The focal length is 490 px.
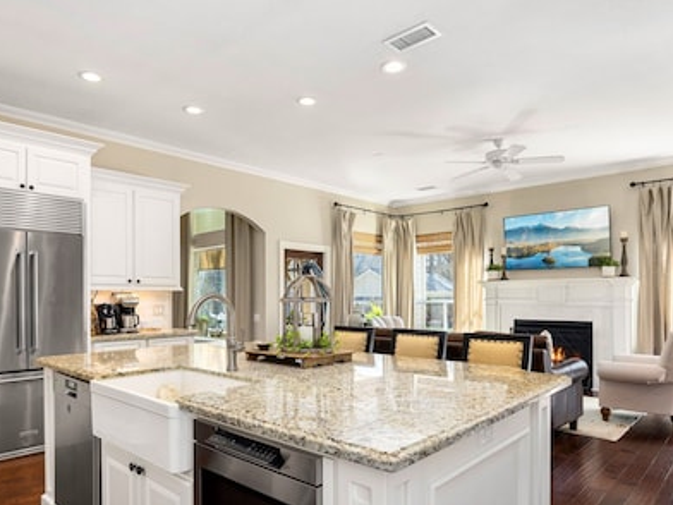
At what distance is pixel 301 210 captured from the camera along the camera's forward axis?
706 cm

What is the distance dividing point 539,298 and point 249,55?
5.11m

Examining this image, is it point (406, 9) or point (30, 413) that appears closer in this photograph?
point (406, 9)

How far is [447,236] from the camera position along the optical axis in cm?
804

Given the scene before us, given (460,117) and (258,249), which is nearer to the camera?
(460,117)

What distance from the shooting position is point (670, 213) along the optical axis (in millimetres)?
6089

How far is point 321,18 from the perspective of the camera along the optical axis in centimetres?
303

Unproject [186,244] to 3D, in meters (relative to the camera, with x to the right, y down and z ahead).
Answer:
(-2.62, -0.11, 8.47)

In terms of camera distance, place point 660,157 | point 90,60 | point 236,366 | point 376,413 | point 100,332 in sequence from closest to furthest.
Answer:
point 376,413 < point 236,366 < point 90,60 < point 100,332 < point 660,157

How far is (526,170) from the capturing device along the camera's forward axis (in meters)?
6.67

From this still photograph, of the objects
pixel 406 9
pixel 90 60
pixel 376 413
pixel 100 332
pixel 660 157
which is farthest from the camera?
pixel 660 157

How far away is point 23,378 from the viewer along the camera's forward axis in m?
3.64

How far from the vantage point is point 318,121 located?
476 cm

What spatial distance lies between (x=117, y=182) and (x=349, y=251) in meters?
3.70

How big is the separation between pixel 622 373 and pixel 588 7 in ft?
10.8

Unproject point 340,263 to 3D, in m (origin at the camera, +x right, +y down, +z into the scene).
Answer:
(0.05, 0.19, 7.44)

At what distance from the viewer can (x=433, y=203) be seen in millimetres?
8278

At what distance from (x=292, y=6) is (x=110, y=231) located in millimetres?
2787

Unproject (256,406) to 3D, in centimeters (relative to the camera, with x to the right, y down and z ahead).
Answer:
(-27, 52, 160)

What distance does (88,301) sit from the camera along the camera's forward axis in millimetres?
4042

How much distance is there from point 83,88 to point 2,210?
1.14 metres

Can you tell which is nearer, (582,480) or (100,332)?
(582,480)

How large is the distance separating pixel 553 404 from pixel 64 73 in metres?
4.62
